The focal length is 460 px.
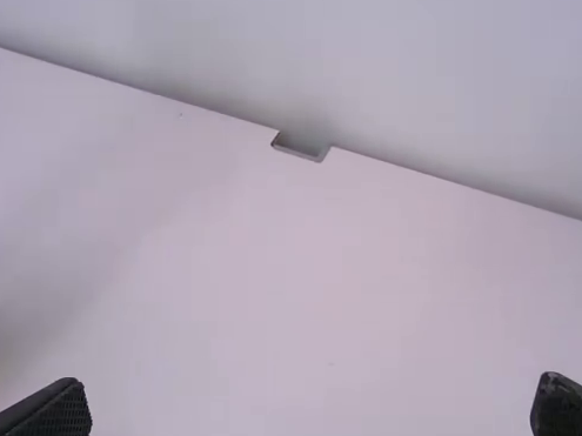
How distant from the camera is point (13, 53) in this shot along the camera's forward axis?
66.1 centimetres

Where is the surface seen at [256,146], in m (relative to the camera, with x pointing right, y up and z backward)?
(-0.039, 0.082, -0.536)

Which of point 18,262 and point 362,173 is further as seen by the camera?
point 362,173

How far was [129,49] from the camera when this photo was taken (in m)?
0.599

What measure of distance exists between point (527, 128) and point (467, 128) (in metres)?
0.056

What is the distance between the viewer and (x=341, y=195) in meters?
0.485

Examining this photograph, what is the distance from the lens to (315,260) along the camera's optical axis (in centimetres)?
43.5

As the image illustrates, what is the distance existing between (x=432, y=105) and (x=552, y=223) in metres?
0.172

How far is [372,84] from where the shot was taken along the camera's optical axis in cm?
48.0

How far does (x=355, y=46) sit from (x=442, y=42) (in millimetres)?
85

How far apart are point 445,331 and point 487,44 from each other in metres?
0.253

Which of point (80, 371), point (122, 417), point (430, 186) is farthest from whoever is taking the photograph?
point (430, 186)

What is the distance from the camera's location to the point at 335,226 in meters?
0.460

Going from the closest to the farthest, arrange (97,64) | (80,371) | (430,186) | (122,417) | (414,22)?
(122,417) < (80,371) < (414,22) < (430,186) < (97,64)

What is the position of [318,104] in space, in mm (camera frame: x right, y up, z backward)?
(31, 130, -529)

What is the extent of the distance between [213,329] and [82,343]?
0.109 m

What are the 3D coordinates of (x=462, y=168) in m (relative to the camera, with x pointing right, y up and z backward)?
(0.190, 0.054, -0.505)

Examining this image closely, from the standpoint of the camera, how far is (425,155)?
0.515 meters

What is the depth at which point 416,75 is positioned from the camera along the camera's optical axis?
451mm

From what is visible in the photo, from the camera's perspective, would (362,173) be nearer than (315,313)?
No

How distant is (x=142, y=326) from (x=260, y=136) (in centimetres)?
25.7

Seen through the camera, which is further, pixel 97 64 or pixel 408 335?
pixel 97 64

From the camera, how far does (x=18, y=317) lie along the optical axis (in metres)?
0.402
